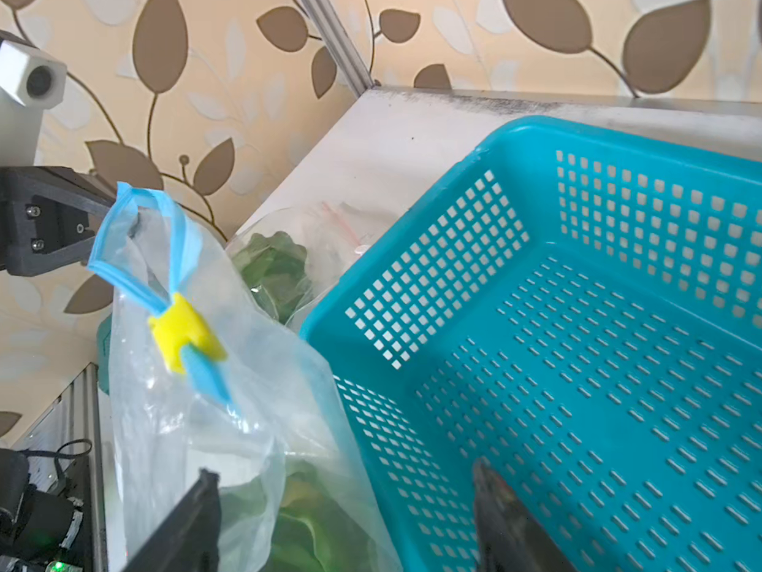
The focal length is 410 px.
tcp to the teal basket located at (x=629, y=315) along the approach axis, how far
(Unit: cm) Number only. 19.6
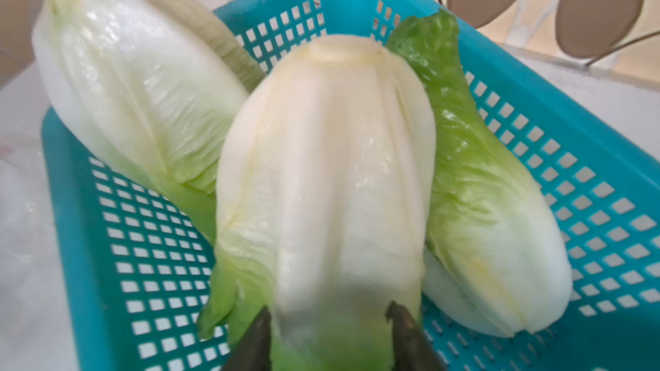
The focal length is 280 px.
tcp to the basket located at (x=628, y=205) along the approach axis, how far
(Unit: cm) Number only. 6.6
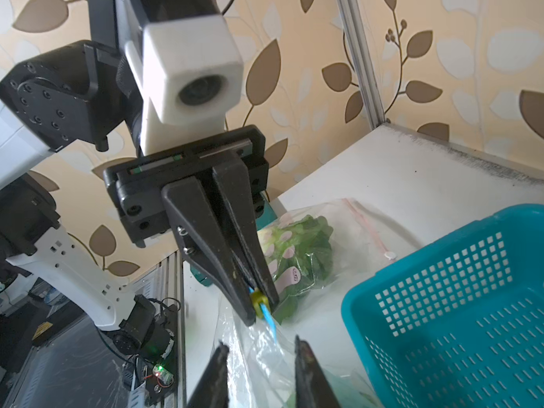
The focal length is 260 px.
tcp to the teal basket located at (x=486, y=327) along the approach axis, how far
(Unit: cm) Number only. 17.7
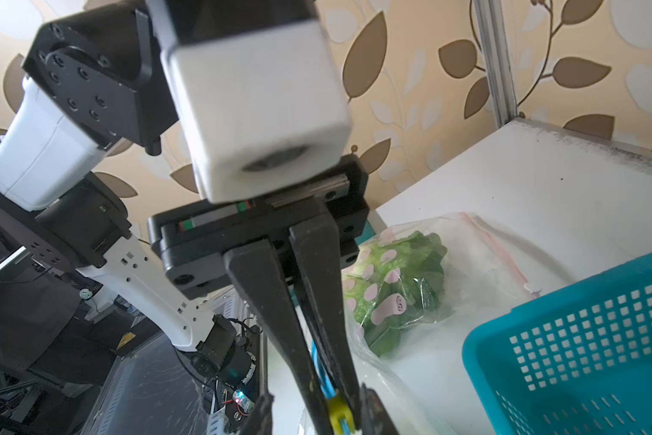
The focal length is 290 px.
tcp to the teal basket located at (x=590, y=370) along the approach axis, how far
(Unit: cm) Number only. 14.8
